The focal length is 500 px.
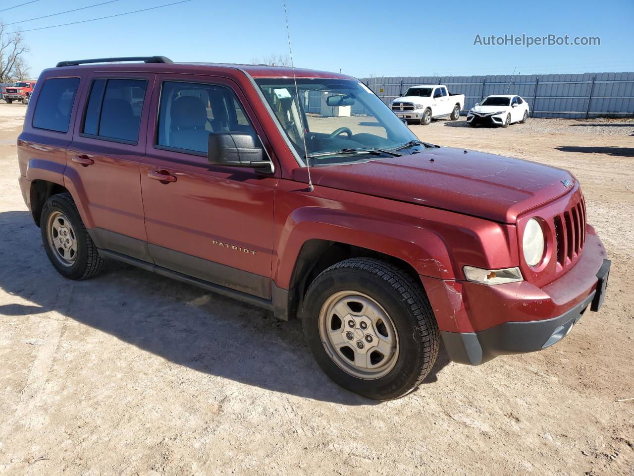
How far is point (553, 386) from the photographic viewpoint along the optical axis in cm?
323

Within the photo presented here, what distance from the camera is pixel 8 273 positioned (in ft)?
16.6

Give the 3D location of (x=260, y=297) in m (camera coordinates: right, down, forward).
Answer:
(-0.39, 0.42, 3.49)

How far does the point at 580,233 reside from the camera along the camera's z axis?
325 cm

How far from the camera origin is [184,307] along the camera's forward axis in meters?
4.34

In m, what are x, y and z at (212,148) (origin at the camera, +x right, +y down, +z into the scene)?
(-0.65, -0.55, 3.07)

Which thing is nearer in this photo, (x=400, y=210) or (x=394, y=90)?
(x=400, y=210)

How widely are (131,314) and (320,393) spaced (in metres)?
1.93

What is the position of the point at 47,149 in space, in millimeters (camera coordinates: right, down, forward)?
(-2533, -826, 4676)

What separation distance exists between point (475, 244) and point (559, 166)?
11.1 m

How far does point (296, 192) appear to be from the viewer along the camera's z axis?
3.11m

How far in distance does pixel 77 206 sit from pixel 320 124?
2.43 meters

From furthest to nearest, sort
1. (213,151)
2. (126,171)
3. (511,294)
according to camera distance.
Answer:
(126,171) → (213,151) → (511,294)

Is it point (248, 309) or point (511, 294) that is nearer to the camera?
point (511, 294)

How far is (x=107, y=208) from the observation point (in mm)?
4277

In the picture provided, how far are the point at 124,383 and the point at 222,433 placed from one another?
87cm

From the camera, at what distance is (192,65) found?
3736 mm

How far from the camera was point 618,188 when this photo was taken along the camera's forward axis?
964 centimetres

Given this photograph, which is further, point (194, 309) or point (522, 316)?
point (194, 309)

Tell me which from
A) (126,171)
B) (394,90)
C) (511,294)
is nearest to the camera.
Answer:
(511,294)

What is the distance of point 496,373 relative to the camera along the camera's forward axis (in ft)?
11.1

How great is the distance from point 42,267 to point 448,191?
175 inches

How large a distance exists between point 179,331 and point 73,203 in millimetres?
1763
